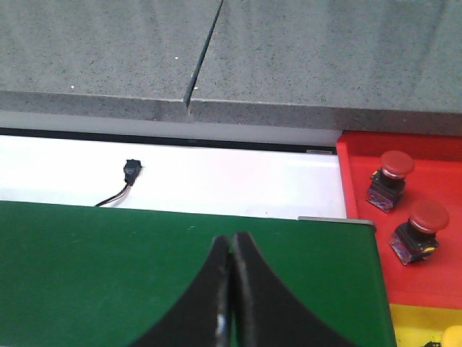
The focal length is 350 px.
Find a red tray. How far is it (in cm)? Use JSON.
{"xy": [430, 282], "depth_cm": 39.1}
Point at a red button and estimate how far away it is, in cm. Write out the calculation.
Pixel: (429, 217)
Endpoints: (429, 200), (429, 233)
Size in the image = 233 − 200 = 33 px
True size ≈ 3.6 cm
Distance = focal length × true size ÷ size in the image = 350 × 3.6 ÷ 33 = 38.2 cm
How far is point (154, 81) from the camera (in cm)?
51.8
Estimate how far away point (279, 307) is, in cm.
7.3
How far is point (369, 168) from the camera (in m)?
0.510
